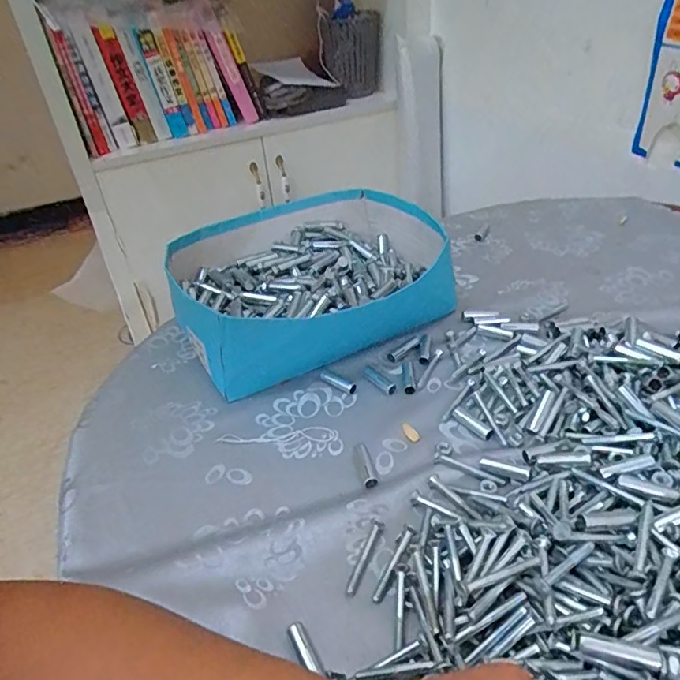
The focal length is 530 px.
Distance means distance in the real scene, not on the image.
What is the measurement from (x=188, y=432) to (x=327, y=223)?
1.118 feet

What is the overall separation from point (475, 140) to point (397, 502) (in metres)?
1.089

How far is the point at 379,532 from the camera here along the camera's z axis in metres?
0.391

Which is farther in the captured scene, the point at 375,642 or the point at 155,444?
the point at 155,444

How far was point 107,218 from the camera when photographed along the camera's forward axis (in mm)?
1146

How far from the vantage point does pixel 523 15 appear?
1.065 m

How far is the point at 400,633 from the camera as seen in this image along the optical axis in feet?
1.075

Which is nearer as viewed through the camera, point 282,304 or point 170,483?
point 170,483

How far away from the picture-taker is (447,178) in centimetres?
135.5

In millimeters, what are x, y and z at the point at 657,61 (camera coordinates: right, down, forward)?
(454, -397, 762)

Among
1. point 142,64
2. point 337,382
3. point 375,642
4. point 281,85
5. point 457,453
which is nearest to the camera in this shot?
point 375,642

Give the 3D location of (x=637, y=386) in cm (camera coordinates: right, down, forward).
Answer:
(25.4, 3.9, 45.5)

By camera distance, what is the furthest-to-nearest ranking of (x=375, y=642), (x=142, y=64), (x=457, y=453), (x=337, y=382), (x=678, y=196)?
(x=142, y=64)
(x=678, y=196)
(x=337, y=382)
(x=457, y=453)
(x=375, y=642)

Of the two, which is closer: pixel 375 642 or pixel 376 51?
pixel 375 642

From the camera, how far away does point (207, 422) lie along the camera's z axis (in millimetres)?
503

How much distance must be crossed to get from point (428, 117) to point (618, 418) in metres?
1.067

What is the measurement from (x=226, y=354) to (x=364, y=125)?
98.5 cm

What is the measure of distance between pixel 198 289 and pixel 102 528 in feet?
0.893

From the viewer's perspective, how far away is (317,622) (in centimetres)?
34.4

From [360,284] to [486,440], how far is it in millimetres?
224

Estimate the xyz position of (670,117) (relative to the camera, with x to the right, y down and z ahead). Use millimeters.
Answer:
(482, -325, 779)

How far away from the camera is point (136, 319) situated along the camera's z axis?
1327 millimetres

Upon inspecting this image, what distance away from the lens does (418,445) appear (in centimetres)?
45.8
